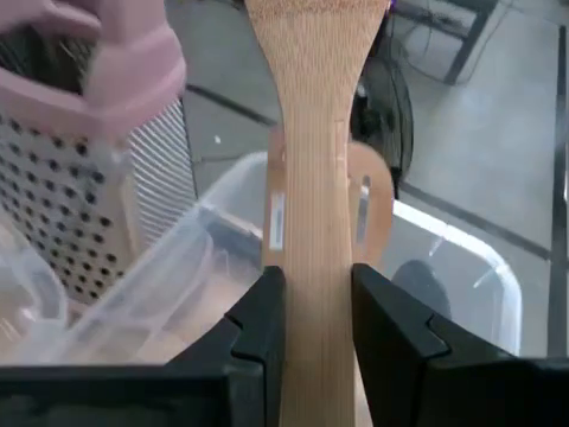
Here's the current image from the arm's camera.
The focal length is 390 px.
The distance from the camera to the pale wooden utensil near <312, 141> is 11 cm.
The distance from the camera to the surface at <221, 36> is 265 cm.
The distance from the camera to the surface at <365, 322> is 8 cm.
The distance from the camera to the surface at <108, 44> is 17 cm.
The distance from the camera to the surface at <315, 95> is 12 cm.
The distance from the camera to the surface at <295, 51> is 12 cm.
